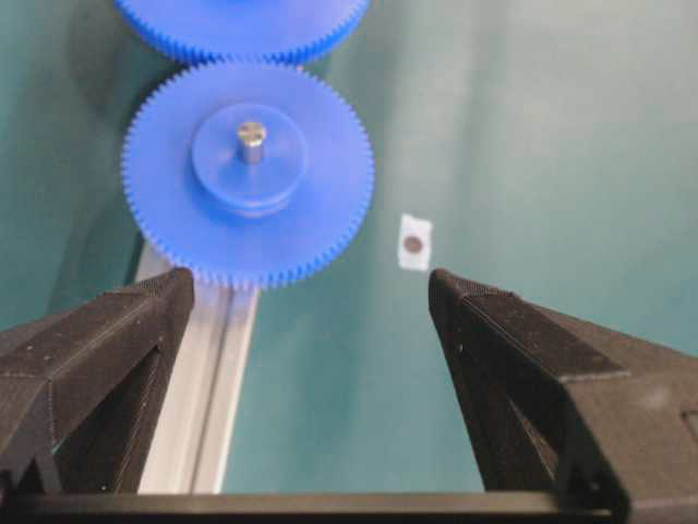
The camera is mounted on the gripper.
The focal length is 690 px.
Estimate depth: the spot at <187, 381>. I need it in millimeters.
344mm
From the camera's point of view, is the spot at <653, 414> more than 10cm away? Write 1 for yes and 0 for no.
0
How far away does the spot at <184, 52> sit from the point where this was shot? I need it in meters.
0.371m
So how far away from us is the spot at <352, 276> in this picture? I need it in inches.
15.2in
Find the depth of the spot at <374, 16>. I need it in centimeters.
45.8cm
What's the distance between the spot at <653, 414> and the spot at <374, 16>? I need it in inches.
16.4in
